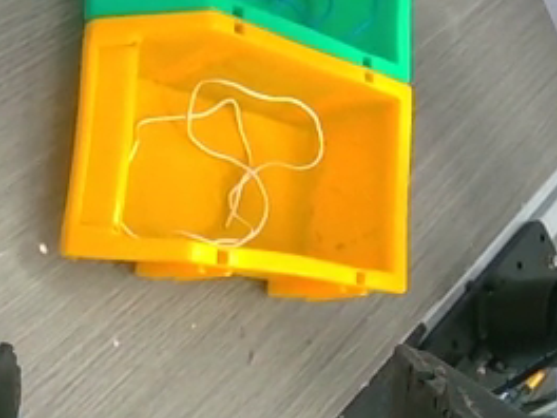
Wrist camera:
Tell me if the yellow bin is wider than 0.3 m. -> nope
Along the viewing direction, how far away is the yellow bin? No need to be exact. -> 0.49 m
